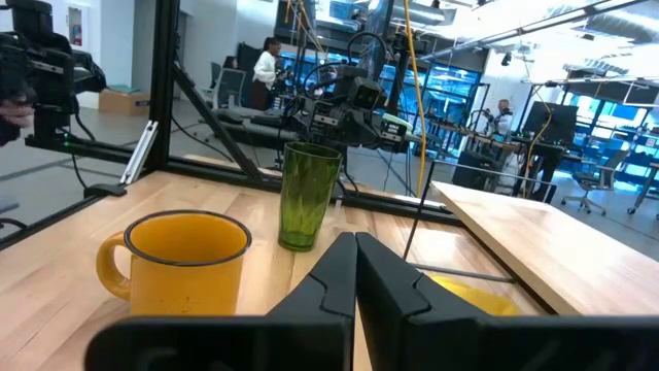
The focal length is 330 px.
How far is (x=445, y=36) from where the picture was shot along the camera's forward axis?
16.582ft

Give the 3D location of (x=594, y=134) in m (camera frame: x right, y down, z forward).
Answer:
(3.874, -0.783, 4.776)

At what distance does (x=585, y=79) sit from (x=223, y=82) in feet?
16.331

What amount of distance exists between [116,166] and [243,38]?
15.947ft

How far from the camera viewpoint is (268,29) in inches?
194.04

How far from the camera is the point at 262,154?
46.27 inches

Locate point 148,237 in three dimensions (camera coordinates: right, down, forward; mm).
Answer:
(-172, 47, 322)

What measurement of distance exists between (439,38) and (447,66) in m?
0.465

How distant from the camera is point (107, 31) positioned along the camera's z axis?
15.300 ft

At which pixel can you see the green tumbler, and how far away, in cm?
(308, 196), 49.9 cm

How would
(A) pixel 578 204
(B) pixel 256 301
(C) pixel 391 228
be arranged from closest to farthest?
(B) pixel 256 301
(C) pixel 391 228
(A) pixel 578 204

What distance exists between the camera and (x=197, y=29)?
195.72 inches

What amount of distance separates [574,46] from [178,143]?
5.736 metres

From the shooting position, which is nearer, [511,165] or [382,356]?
[382,356]

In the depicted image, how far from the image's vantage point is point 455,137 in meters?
5.150

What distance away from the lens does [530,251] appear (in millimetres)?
304

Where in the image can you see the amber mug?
(185, 262)

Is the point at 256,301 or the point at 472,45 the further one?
the point at 472,45

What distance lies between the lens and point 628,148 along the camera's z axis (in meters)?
4.597
